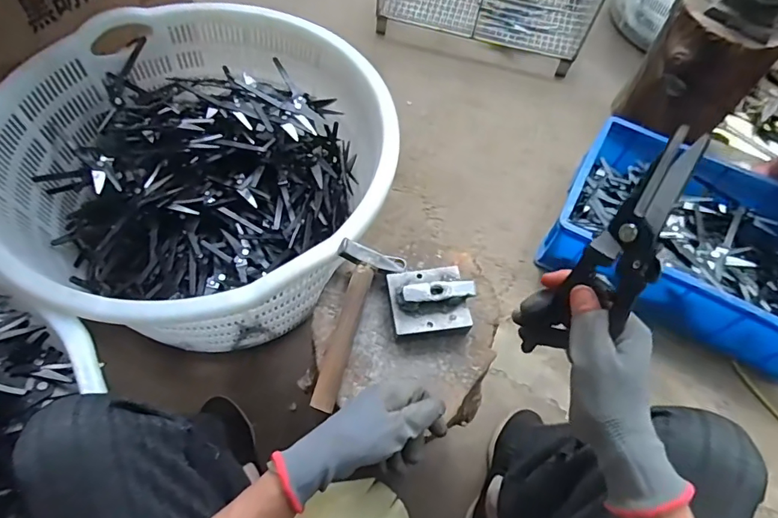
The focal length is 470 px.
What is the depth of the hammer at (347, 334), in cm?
57.6
